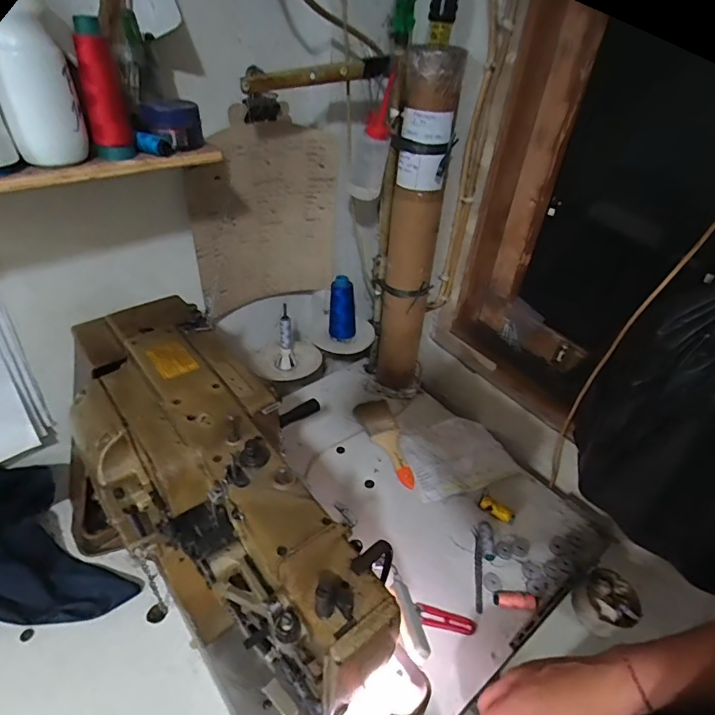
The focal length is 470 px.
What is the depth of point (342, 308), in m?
0.842
